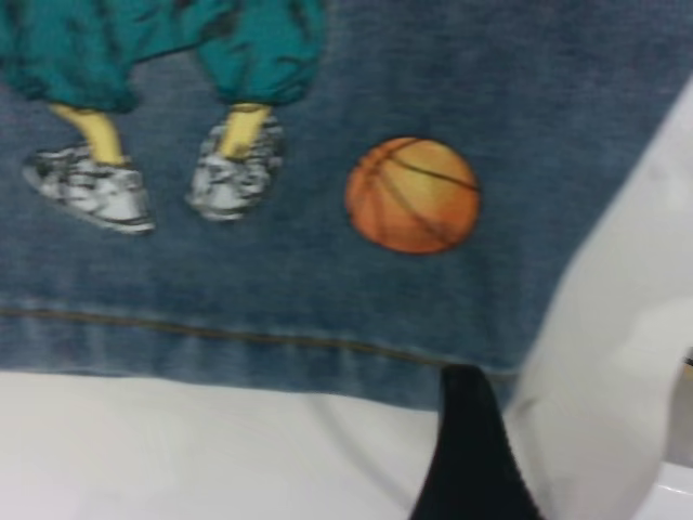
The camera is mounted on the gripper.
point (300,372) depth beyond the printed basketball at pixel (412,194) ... 23mm.
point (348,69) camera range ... 137mm.
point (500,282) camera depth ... 165mm.
